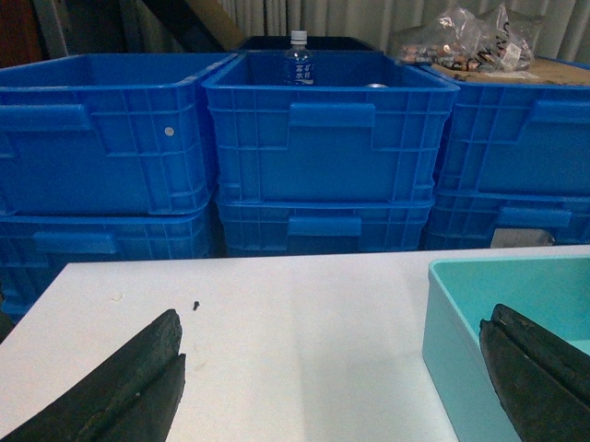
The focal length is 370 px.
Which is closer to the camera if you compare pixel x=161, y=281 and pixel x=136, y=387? pixel x=136, y=387
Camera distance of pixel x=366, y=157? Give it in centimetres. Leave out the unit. 49.6
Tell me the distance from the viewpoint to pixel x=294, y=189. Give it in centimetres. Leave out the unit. 52.2
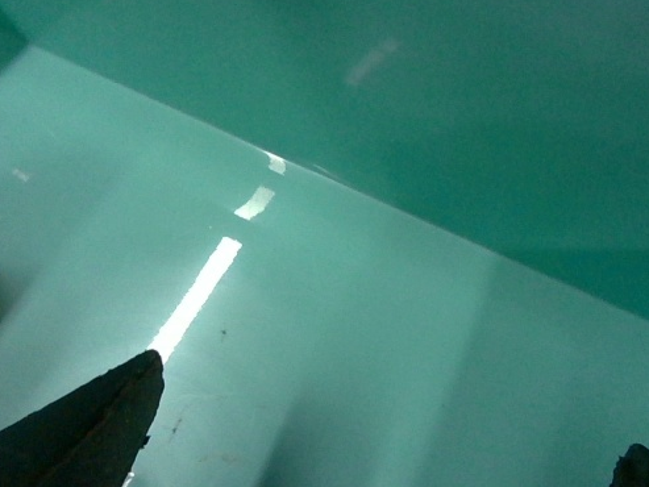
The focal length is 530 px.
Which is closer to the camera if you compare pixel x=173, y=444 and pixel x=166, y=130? pixel x=173, y=444
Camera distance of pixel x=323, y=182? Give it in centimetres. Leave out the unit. 17.3
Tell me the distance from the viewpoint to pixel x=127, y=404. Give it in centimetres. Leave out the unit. 8.7
